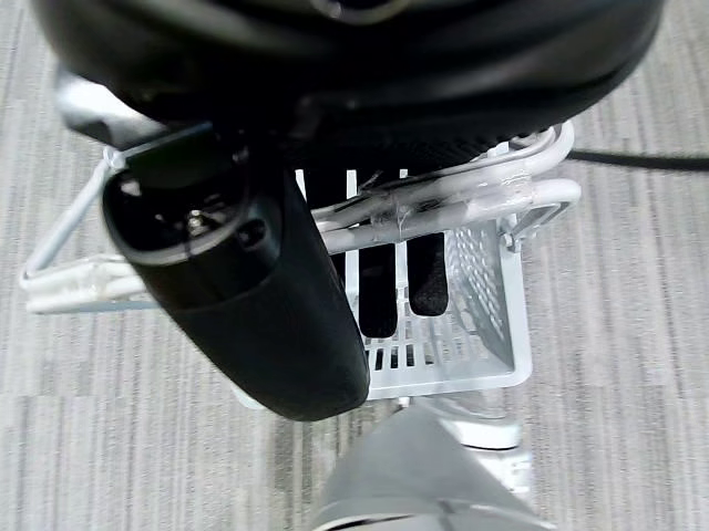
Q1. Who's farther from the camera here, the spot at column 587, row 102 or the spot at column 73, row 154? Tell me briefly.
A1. Farther: the spot at column 73, row 154

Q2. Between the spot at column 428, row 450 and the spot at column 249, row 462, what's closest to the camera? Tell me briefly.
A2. The spot at column 428, row 450, it seems.

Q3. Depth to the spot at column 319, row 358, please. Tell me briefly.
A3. The camera is 7.5 cm from the spot at column 319, row 358.

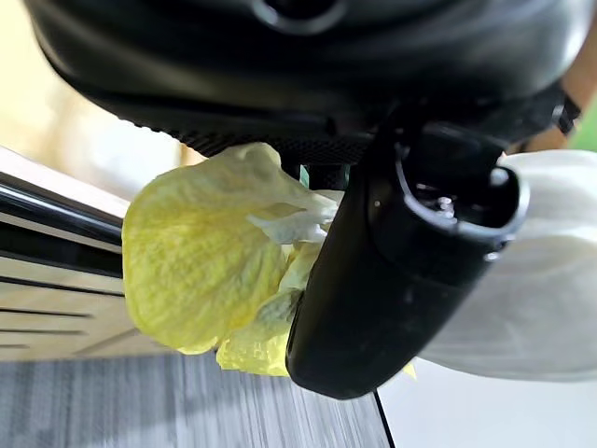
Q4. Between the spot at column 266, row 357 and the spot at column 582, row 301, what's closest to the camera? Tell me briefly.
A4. The spot at column 582, row 301, it seems.

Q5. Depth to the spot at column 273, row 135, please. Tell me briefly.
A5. The camera is 6.2 cm from the spot at column 273, row 135.

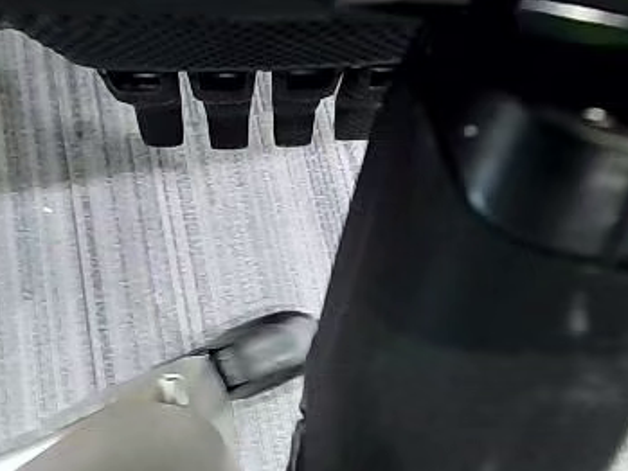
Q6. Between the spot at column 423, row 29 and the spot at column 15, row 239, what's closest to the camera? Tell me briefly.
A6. The spot at column 423, row 29, it seems.

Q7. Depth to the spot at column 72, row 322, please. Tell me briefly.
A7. The camera is 56.5 cm from the spot at column 72, row 322.

